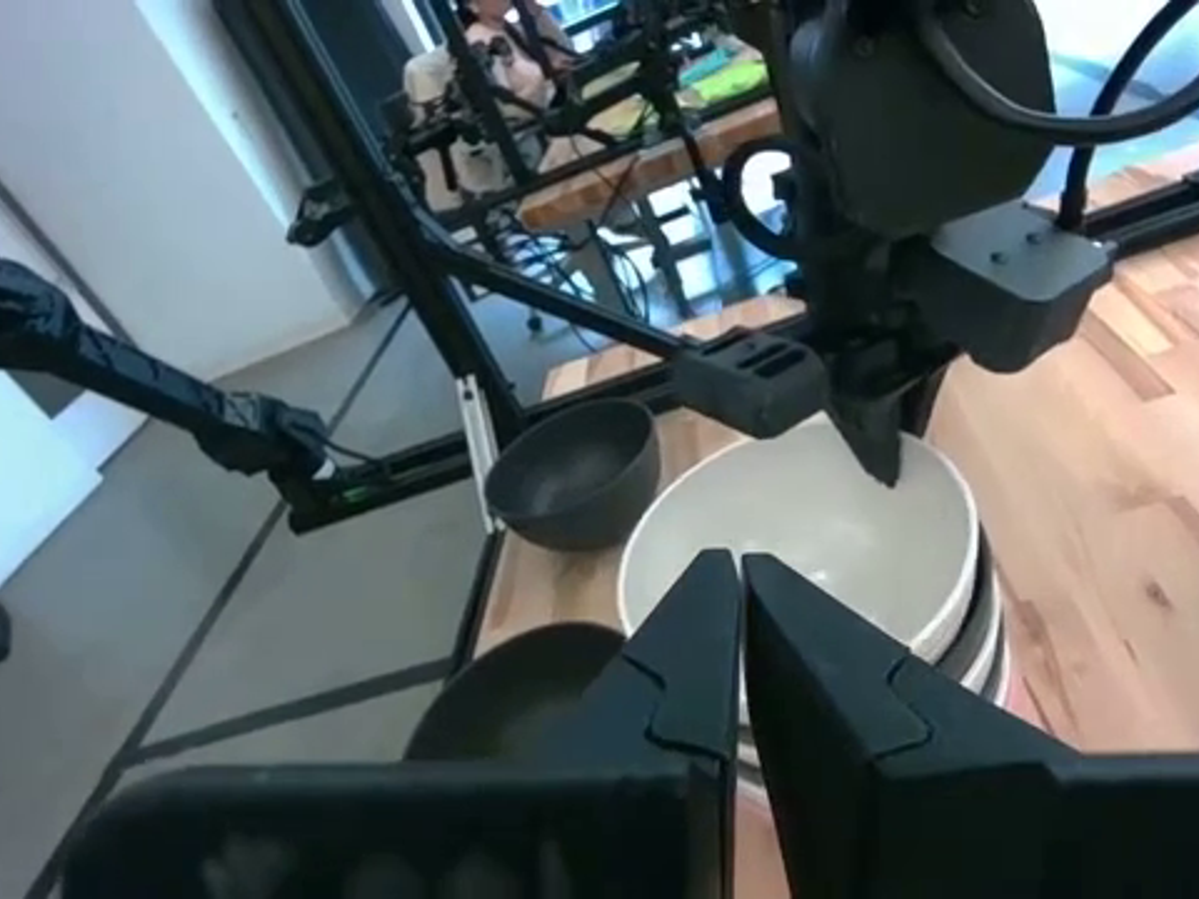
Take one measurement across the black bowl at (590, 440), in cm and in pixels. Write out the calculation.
Real size ≈ 14.5 cm
Edge pixels: (522, 536), (646, 412)
Size in the image = √((646 − 522)² + (536 − 412)²) = 175 px
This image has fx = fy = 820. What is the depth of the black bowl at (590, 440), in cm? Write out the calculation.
Depth = focal length × real size / size in the image = 820 × 14.5 / 175 = 67.9 cm
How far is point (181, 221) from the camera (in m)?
3.997
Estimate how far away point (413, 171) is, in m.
2.034
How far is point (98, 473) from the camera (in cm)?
409.7
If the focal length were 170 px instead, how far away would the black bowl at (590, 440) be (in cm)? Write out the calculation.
Depth = focal length × real size / size in the image = 170 × 14.5 / 175 = 14.1 cm
